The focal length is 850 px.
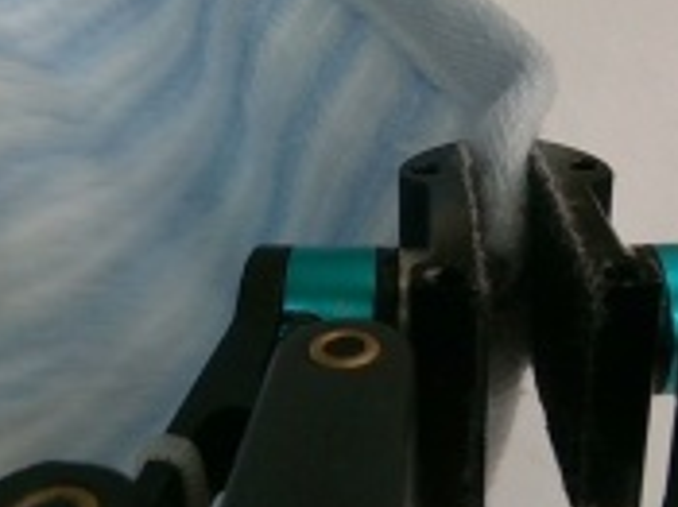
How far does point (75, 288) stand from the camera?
0.135m

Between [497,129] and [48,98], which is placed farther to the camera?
[48,98]

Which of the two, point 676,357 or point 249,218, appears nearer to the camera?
point 676,357

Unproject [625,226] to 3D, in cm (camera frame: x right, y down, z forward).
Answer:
(6.6, -0.6, 18.9)

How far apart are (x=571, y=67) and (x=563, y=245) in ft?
0.418

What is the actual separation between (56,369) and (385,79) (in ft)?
0.242

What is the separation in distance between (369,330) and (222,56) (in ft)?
0.338

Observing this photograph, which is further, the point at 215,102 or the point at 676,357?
the point at 215,102

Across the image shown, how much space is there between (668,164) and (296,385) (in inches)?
6.31

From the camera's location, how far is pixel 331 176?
150 millimetres

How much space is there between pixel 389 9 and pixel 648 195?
0.081 metres

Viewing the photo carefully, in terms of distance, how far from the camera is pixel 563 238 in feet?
0.282

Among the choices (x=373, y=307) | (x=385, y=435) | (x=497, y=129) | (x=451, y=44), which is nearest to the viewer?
(x=385, y=435)

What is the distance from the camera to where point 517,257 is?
0.101 m

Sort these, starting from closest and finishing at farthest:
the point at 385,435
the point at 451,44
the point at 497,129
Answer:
the point at 385,435 → the point at 497,129 → the point at 451,44

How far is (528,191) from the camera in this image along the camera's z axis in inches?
4.14

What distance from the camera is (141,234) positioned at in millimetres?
141

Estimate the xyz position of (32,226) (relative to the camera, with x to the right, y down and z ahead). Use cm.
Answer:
(-4.5, -0.4, 13.0)

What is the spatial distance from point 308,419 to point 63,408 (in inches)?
3.23

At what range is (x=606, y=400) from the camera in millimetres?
79

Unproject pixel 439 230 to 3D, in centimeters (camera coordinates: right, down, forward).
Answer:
(1.1, -0.2, 8.7)

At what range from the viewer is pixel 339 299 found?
0.271 ft

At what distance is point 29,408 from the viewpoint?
138 mm
